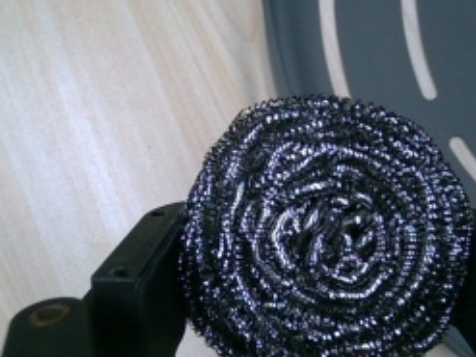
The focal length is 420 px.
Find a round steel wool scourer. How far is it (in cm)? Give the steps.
Position in the image: (328, 234)
Edge pixels: (183, 234), (467, 257)
Apparent size = sqrt((467 - 183)^2 + (257 - 234)^2) = 285 px
Real size: about 4.8 cm
Depth = focal length * real size / apparent size = 420 * 4.8 / 285 = 7.1 cm
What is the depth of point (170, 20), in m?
0.204
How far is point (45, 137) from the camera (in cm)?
20.0
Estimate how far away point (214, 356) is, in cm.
19.4
